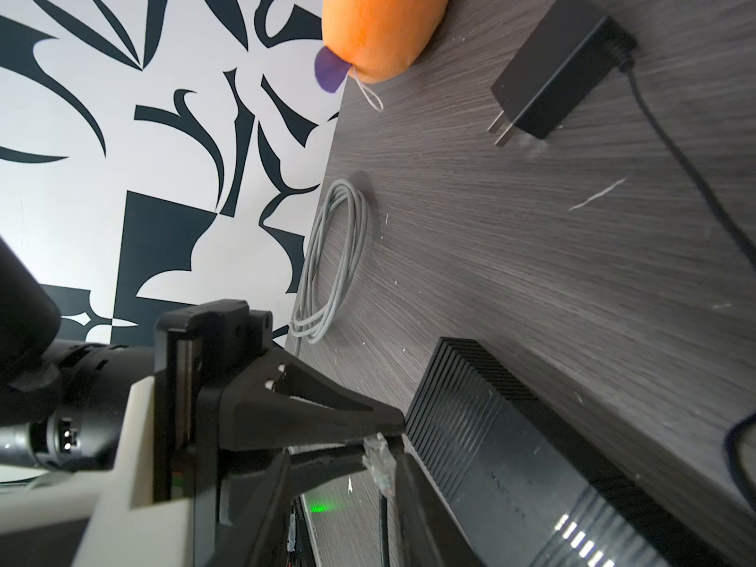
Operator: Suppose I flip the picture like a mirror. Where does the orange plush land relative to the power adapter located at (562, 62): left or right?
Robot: right
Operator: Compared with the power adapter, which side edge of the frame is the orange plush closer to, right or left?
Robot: left
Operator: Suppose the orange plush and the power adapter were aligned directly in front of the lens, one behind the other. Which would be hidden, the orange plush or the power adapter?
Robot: the orange plush
